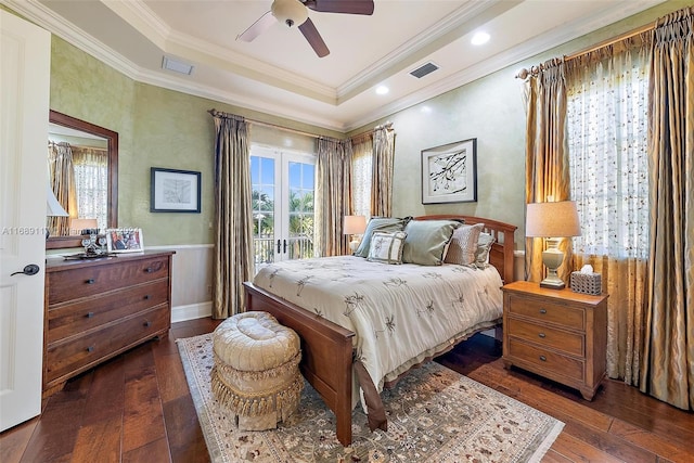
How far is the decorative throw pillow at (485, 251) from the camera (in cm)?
284.6
